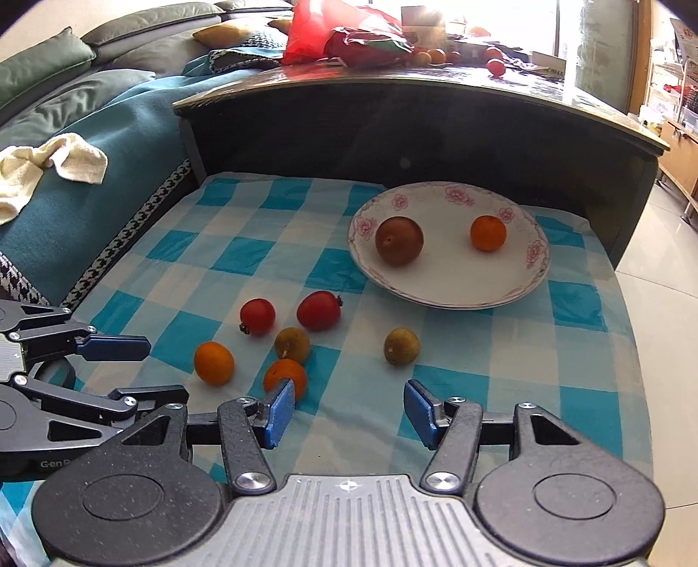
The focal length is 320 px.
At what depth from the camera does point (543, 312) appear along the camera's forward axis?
23.5 centimetres

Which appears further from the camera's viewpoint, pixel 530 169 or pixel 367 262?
pixel 530 169

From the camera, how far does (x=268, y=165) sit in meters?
0.407

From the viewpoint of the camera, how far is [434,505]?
0.160ft

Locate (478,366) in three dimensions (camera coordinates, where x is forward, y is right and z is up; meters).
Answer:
(0.215, 0.092, -0.041)

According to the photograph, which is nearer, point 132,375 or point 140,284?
point 132,375

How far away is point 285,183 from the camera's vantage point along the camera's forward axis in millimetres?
395

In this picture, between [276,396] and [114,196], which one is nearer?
[276,396]

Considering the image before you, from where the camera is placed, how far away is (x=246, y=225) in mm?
361

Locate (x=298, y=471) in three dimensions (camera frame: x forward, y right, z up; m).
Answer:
(0.181, -0.031, -0.101)

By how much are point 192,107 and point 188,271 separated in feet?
0.775

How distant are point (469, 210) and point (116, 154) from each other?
43.8cm

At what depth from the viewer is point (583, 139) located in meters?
0.237

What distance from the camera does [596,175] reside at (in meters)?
0.262

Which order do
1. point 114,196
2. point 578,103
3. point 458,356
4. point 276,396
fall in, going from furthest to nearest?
point 114,196 → point 578,103 → point 458,356 → point 276,396

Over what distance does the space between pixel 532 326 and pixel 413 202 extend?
0.177 m

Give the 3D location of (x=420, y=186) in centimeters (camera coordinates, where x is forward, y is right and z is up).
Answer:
(32.3, 7.7, 13.0)

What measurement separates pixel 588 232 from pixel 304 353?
0.347 m

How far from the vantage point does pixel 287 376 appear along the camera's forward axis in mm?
205

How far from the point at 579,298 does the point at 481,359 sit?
4.79 inches

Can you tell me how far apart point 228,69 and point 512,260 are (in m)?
0.735

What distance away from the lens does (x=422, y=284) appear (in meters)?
0.262

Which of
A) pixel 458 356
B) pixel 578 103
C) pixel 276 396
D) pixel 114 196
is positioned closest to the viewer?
pixel 276 396
